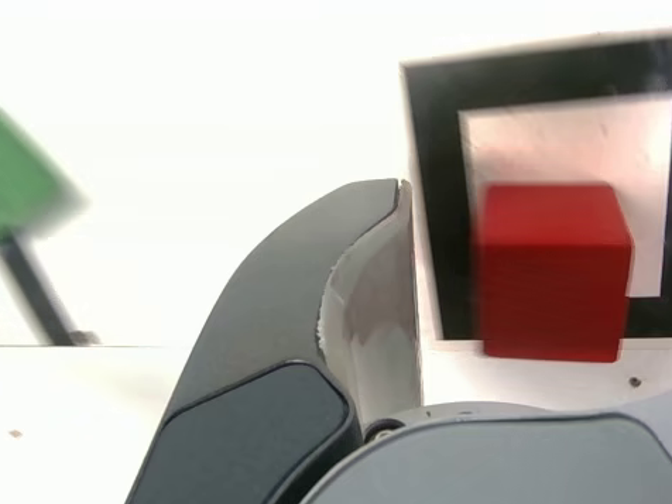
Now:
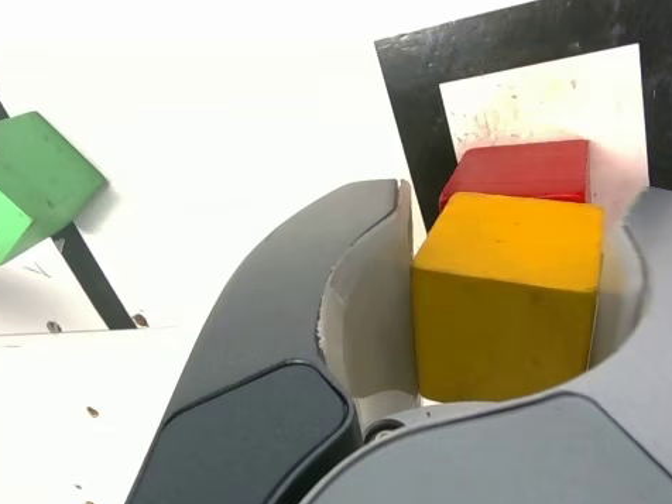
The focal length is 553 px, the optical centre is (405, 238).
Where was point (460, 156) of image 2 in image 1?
[476, 186]
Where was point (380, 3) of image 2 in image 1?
[407, 23]
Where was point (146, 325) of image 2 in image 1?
[96, 343]
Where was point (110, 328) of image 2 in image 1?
[53, 344]
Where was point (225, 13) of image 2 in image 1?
[229, 14]
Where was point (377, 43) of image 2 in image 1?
[402, 64]
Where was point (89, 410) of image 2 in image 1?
[13, 433]
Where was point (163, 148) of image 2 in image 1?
[138, 154]
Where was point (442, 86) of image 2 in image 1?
[461, 113]
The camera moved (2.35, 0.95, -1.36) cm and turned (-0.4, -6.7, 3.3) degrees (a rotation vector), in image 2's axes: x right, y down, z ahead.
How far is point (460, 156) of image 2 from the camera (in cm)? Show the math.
Same point in image 1: (476, 186)
Lens distortion: small
Without the rotation = (476, 186) rotated by (0.4, 6.7, -3.3) degrees = (540, 175)
Shift in x = 540 - 460 = 80 px
Pixels from centre = 540 - 405 = 135 px
Depth = (focal length * move right - pixels from centre * move ahead) / shift = (553 * 2.35 - 135 * (-1.36)) / 80 = (1299.55 - (-183.6)) / 80 = 1483.15 / 80 = 18.5 cm
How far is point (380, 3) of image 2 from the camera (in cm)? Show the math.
Same point in image 1: (407, 23)
Lens distortion: small
Without the rotation = (407, 23) rotated by (0.4, 6.7, -3.3) degrees = (459, 16)
Shift in x = 459 - 380 = 79 px
Pixels from centre = 459 - 405 = 54 px
Depth = (focal length * move right - pixels from centre * move ahead) / shift = (553 * 2.35 - 54 * (-1.36)) / 79 = (1299.55 - (-73.44)) / 79 = 1372.99 / 79 = 17.4 cm
